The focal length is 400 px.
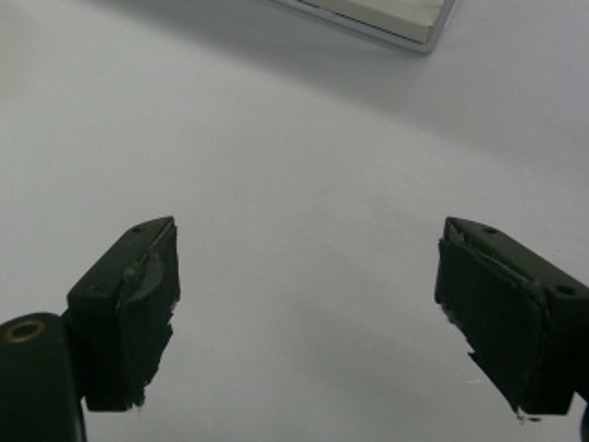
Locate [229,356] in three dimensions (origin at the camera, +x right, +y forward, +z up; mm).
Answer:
(-24, 147, -50)

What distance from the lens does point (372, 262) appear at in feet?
0.538

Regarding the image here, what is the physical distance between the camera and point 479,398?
0.144 m

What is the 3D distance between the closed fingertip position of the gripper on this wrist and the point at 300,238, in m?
0.055

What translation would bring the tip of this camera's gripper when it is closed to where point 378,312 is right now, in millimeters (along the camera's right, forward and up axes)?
(29, 43, -29)

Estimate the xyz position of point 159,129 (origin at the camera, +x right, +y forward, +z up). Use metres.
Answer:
(-0.065, 0.188, 0.044)

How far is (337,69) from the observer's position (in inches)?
8.11

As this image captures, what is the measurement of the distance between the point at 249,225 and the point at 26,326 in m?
0.108

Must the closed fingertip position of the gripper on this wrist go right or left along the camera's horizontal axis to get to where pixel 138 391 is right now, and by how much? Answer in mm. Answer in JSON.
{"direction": "left", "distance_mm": 31}

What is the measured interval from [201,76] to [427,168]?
0.395 feet

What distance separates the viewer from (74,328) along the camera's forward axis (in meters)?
0.065

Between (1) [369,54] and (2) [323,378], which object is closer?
(2) [323,378]

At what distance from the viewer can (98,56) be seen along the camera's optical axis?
0.207m

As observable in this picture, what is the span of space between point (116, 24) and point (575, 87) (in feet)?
0.793

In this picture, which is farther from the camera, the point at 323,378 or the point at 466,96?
the point at 466,96

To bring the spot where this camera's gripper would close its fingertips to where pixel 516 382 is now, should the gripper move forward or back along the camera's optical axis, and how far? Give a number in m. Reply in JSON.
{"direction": "back", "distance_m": 0.040}

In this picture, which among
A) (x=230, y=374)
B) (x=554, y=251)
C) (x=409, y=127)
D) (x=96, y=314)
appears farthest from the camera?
(x=409, y=127)

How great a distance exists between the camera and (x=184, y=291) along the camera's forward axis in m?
0.157

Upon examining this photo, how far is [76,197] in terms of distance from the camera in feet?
0.566

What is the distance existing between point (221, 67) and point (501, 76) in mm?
142

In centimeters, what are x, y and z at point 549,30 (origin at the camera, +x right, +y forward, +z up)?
(13.6, 21.9, 10.2)

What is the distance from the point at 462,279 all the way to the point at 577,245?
0.114 m

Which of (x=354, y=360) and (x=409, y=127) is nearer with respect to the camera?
(x=354, y=360)

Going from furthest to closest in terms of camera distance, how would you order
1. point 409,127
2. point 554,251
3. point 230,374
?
point 409,127 → point 554,251 → point 230,374

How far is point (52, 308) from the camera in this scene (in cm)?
15.2

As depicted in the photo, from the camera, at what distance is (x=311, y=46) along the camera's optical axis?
212 millimetres

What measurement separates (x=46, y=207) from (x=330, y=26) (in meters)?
0.169
